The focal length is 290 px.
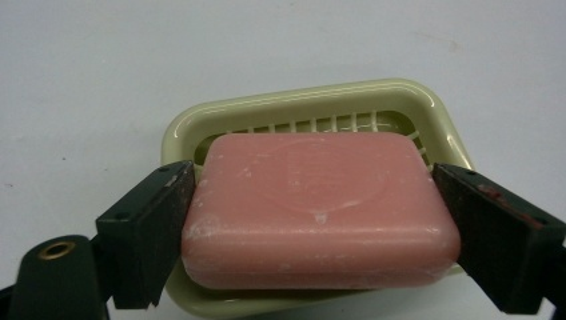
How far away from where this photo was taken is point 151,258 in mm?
67

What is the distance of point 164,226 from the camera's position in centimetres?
7.3

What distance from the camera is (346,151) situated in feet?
0.291

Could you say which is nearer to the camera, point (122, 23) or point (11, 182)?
point (11, 182)

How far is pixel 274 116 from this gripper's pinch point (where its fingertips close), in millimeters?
35

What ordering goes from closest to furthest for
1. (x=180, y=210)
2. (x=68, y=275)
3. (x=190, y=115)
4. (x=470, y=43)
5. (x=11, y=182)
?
(x=68, y=275), (x=180, y=210), (x=190, y=115), (x=11, y=182), (x=470, y=43)

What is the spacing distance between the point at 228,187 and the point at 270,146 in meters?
0.019

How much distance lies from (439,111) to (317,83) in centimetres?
7.0

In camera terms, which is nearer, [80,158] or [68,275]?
[68,275]

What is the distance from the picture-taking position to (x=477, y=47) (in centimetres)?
18.3

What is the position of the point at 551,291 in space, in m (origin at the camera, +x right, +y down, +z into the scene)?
(0.058, 0.028, 0.062)

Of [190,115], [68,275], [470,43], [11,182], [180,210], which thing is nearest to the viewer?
[68,275]

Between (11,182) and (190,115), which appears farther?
(11,182)

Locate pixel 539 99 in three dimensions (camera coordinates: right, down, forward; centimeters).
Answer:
(14.8, -3.5, 16.6)

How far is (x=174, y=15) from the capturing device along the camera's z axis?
7.64 inches

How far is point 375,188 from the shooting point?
0.261 ft

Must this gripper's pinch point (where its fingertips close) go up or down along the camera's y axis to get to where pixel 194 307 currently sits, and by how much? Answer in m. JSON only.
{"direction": "down", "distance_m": 0.039}

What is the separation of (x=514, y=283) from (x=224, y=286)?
0.068 metres

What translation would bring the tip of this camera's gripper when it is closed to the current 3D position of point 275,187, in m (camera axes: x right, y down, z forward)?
(-0.012, 0.000, -0.033)

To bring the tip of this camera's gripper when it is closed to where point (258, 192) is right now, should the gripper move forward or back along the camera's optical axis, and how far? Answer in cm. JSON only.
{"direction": "back", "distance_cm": 3.4}

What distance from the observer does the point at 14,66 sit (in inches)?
6.92

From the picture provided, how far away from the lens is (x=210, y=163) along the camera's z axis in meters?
0.088

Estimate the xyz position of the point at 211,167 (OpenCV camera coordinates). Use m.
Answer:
(-0.021, 0.002, 0.087)

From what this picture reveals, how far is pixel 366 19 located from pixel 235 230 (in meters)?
0.178

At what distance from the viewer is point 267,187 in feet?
0.263

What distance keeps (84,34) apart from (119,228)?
18.5 cm

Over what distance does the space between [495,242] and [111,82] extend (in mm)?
195
